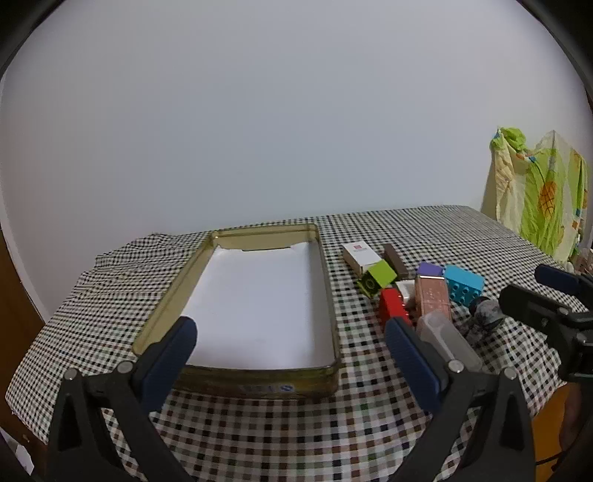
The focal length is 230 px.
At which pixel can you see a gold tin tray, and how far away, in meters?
(259,383), 0.153 meters

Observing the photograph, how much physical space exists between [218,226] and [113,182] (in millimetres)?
360

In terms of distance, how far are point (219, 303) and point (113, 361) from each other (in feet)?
0.566

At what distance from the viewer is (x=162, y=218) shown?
55.8 centimetres

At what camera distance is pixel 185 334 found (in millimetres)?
91

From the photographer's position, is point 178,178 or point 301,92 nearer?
point 301,92

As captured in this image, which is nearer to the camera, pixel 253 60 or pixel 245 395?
pixel 245 395

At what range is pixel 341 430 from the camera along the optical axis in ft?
0.450

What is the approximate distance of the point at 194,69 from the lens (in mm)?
374

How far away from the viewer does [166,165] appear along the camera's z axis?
490 mm

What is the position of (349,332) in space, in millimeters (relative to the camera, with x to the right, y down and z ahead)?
(65, 87, 235)

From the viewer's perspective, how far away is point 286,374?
0.146 metres

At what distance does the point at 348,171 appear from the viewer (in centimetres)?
53.6

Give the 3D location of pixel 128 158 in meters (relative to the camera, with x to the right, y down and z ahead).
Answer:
(-0.440, -0.258, 0.460)

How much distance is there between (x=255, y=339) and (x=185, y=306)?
0.121 meters

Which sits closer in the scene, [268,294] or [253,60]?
[268,294]

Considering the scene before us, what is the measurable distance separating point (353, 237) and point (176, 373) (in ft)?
1.373

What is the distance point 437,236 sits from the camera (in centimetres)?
41.5
